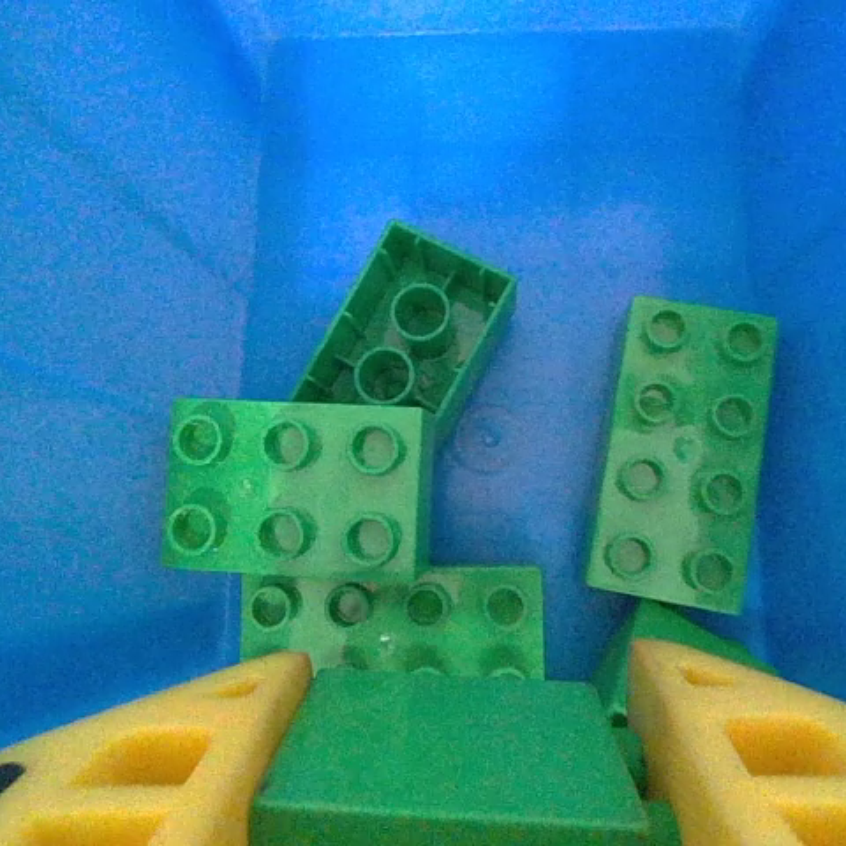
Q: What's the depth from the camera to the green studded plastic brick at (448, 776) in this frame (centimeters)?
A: 6.9 centimetres
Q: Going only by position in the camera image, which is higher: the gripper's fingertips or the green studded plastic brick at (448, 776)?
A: the gripper's fingertips
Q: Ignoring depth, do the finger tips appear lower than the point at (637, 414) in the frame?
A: yes
